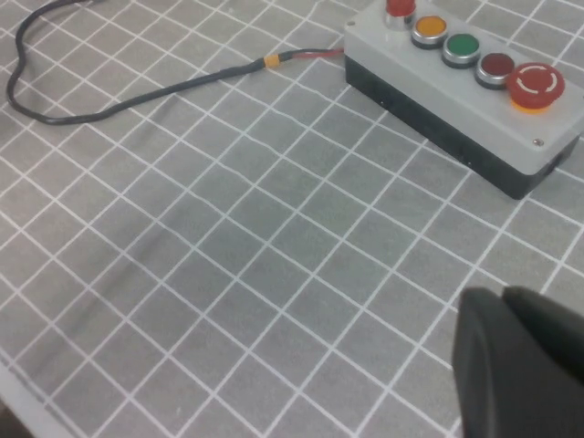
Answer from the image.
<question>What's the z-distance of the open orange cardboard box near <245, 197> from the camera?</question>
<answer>not found</answer>
